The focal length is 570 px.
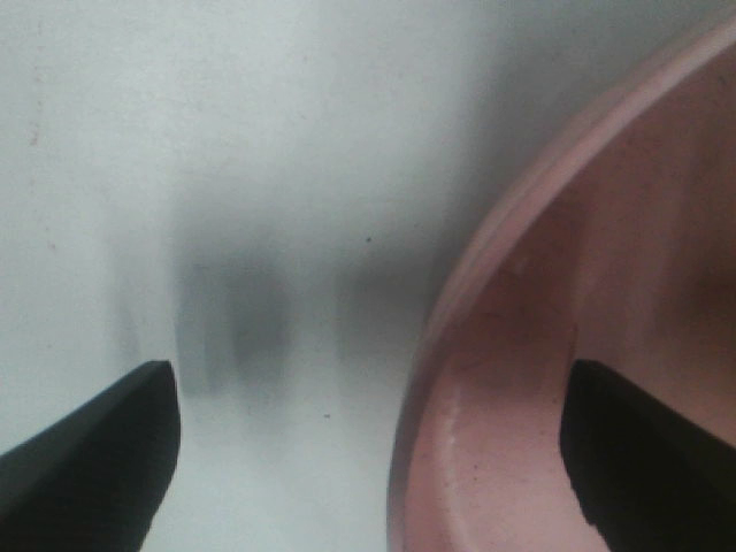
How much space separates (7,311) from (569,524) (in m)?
0.14

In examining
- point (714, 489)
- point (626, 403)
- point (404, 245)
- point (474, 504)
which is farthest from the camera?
point (474, 504)

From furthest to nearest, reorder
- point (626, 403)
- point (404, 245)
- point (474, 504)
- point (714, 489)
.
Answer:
1. point (474, 504)
2. point (404, 245)
3. point (626, 403)
4. point (714, 489)

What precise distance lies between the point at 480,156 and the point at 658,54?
0.04 metres

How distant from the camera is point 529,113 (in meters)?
0.11

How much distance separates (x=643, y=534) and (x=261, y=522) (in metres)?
0.09

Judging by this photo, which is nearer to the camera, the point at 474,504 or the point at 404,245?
the point at 404,245

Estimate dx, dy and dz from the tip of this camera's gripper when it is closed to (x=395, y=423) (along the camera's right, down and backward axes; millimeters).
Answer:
(6, 8, -14)

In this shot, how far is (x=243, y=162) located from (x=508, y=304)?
63 mm

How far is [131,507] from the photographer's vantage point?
0.323 ft

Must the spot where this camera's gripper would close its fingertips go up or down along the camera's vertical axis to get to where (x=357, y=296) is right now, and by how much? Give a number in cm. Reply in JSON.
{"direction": "up", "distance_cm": 2.2}

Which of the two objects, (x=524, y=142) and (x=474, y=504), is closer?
(x=524, y=142)

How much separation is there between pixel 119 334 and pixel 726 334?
0.13 m

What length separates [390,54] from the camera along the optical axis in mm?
109

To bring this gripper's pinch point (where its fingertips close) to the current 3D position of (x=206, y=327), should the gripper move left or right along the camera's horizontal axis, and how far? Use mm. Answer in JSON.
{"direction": "left", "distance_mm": 35}

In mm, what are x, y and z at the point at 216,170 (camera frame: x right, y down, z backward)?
(-30, -17, -115)

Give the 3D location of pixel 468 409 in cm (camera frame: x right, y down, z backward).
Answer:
(2.3, 3.6, -13.2)

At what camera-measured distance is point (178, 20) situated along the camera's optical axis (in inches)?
4.18

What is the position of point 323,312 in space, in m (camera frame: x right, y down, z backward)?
(-0.010, 0.013, -0.125)

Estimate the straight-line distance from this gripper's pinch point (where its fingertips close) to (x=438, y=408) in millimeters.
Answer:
19

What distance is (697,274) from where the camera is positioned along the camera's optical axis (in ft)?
0.41

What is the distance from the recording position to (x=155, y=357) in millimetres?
126

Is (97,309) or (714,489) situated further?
(97,309)

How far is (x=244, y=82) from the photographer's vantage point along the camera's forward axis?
4.32 inches

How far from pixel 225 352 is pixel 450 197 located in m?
0.06

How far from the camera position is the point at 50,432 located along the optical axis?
0.284ft

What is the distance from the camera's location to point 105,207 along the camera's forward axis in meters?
0.12
